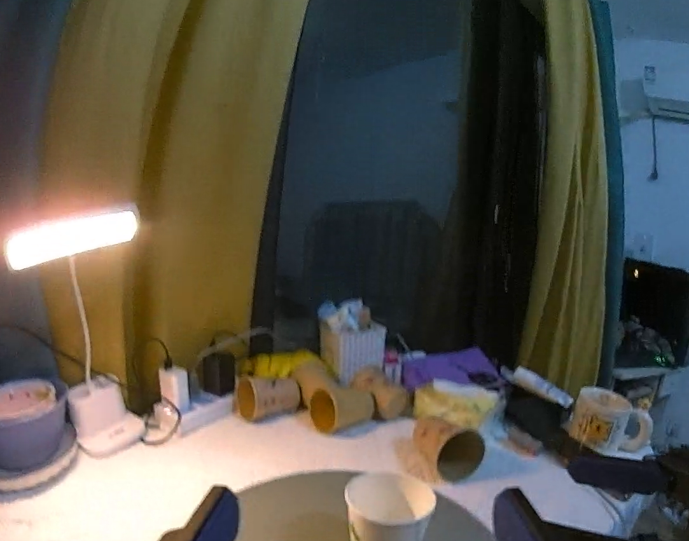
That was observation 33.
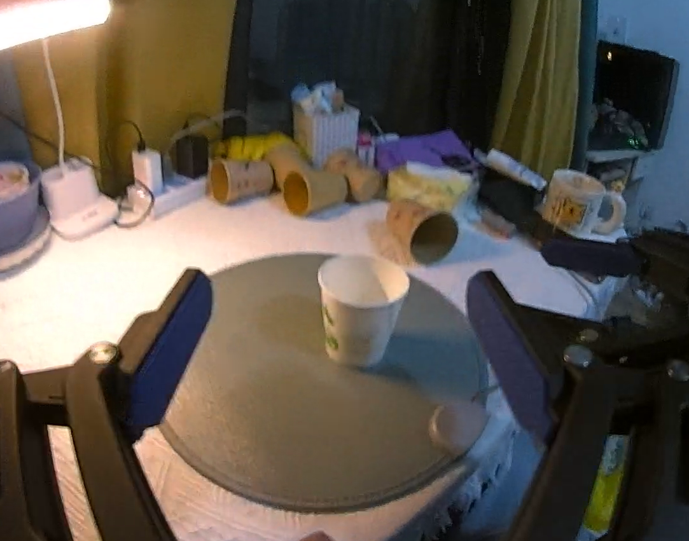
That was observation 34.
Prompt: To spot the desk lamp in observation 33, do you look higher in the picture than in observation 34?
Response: no

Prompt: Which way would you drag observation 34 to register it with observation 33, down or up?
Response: down

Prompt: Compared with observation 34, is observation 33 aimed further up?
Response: yes

